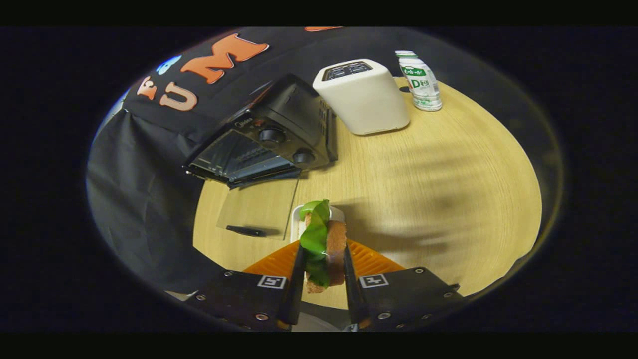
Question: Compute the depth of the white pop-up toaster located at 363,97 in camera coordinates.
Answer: About 0.209 m from the camera.

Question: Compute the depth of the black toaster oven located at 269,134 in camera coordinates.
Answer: About 0.200 m from the camera.

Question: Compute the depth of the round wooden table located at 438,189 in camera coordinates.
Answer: About 0.199 m from the camera.

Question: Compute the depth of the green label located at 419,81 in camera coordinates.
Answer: About 0.193 m from the camera.

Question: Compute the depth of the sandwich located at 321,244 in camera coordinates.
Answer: About 0.128 m from the camera.

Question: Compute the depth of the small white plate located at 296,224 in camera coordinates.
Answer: About 0.244 m from the camera.

